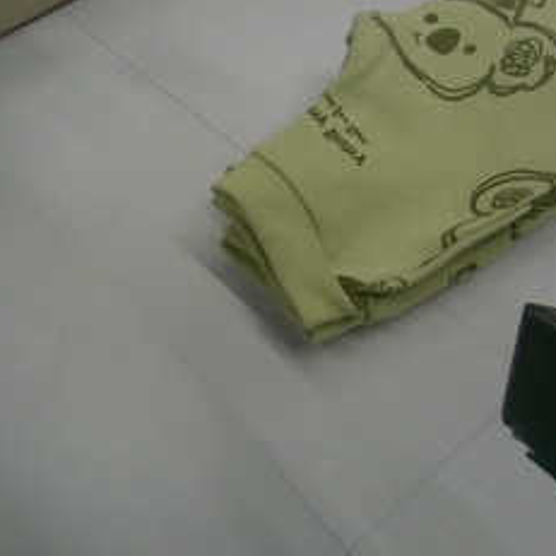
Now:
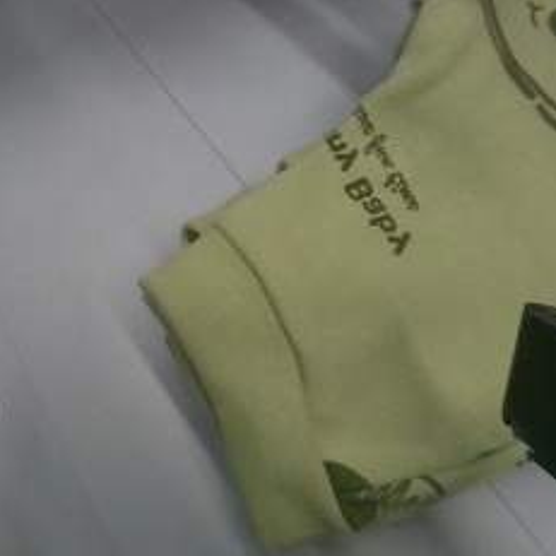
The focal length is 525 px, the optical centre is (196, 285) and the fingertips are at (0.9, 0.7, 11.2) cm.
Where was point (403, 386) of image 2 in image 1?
[374, 236]
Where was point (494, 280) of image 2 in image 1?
[416, 177]
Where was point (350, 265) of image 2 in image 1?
[333, 170]
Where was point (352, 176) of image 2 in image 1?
[326, 128]
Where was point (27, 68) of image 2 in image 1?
[88, 108]
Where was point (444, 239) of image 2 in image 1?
[385, 156]
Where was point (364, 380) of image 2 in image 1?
[351, 232]
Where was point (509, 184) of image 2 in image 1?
[417, 126]
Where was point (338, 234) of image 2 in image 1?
[323, 156]
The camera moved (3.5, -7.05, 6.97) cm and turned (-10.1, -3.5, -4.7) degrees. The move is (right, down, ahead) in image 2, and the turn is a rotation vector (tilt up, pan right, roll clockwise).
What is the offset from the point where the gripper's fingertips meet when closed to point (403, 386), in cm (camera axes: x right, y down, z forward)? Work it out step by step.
In image 1: (374, 236)
Lens distortion: small
With the camera's turn undone = (374, 236) rotated by (10.1, 3.5, 4.7) degrees = (424, 155)
Disparity in y = 155 - 386 = -231 px
Pixels from centre = 155 - 285 = -130 px
Depth = (focal length * move down - pixels from centre * move ahead) / disparity = (525 * (-7.05) - (-130) * 6.97) / (-231) = (-3701.25 - (-906.1)) / (-231) = -2795.15 / (-231) = 12.1 cm
Right of the camera = (x - centre x) * depth / focal length = (403 - 196) * 12.1 / 525 = 4.8 cm
Down from the camera = (y - centre y) * depth / focal length = (386 - 285) * 12.1 / 525 = 2.3 cm
Offset = (right, down, depth) - fingertips = (4.8, 2.3, 12.1) - (0.9, 0.7, 11.2) = (3.9, 1.6, 0.9) cm
If I closed now, would that point be between the fingertips? no
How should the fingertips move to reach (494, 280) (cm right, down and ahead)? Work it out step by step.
In image 1: (416, 177)
Lens distortion: small
With the camera's turn undone = (416, 177) rotated by (10.1, 3.5, 4.7) degrees = (480, 93)
Disparity in y = 93 - 280 = -187 px
Pixels from centre = 93 - 285 = -192 px
Depth = (focal length * move down - pixels from centre * move ahead) / disparity = (525 * (-7.05) - (-192) * 6.97) / (-187) = (-3701.25 - (-1338.24)) / (-187) = -2363.01 / (-187) = 12.6 cm
Right of the camera = (x - centre x) * depth / focal length = (494 - 196) * 12.6 / 525 = 7.2 cm
Down from the camera = (y - centre y) * depth / focal length = (280 - 285) * 12.6 / 525 = -0.1 cm
Offset = (right, down, depth) - fingertips = (7.2, -0.1, 12.6) - (0.9, 0.7, 11.2) = (6.3, -0.8, 1.4) cm
If I closed now, would that point be between the fingertips? no
